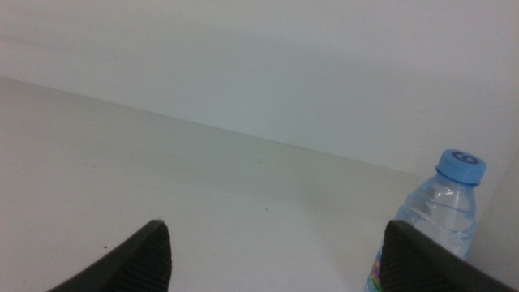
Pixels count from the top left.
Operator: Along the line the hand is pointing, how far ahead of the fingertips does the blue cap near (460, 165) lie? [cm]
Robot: about 13.4 cm
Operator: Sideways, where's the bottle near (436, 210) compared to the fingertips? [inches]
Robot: right 4.9 in
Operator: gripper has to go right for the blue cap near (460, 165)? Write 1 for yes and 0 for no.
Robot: 1
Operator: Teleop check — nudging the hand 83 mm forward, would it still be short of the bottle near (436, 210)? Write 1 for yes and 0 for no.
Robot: 1
